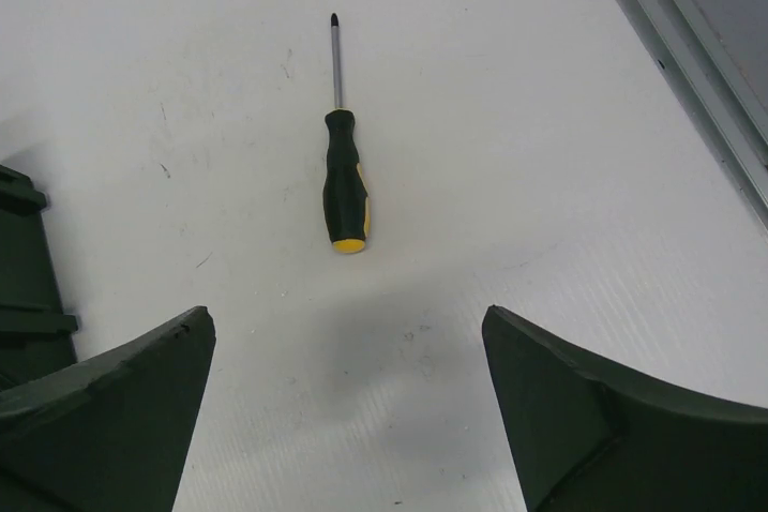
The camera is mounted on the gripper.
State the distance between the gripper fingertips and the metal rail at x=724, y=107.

approx. 24.3 cm

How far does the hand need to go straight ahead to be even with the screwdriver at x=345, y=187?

approx. 10.9 cm

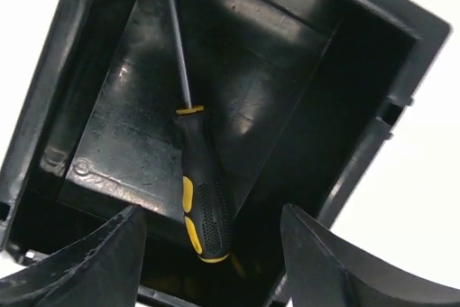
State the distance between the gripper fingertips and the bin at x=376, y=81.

approx. 7.9 cm

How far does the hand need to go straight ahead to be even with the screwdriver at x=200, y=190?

approx. 3.5 cm

